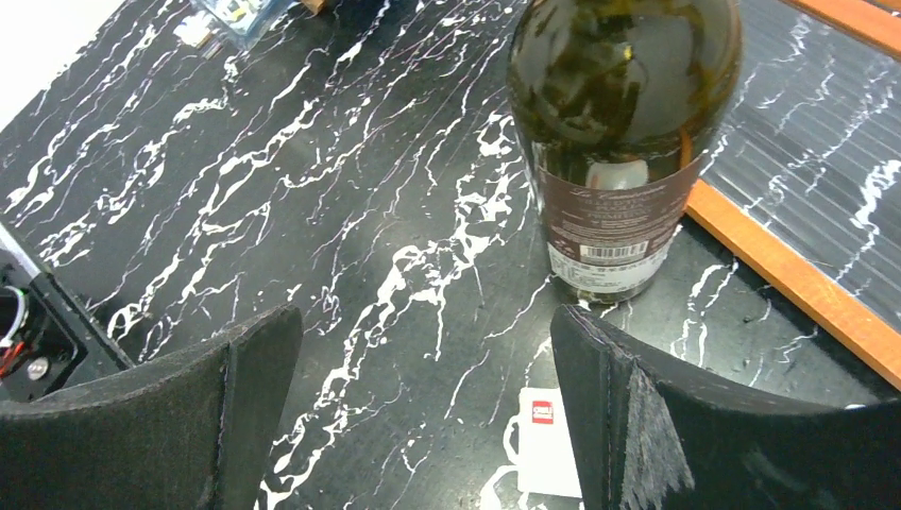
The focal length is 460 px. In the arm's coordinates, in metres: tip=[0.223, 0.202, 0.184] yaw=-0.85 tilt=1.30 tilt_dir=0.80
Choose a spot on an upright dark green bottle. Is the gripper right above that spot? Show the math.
Upright dark green bottle: pixel (622, 128)
Where the gripper would land: (511, 387)
Offset right in the picture ≈ 0.067 m
Offset up in the picture ≈ 0.049 m
Picture right, in the arm's axes = (cos(yaw), sin(yaw)) = (cos(-0.85), sin(-0.85)) = (0.660, -0.751)
Picture up, in the arm's axes = (-sin(yaw), cos(yaw)) = (0.751, 0.660)
Move = offset right × picture right + offset up × picture up = 0.067 × (0.660, -0.751) + 0.049 × (0.751, 0.660) = (0.081, -0.018) m
New position = tip + move = (0.223, 0.202) + (0.081, -0.018) = (0.304, 0.184) m
Length of the move = √(0.081² + (-0.018)²) = 0.083 m
Lined up (within 0.02 m)? 0.083 ≥ 0.02, so no
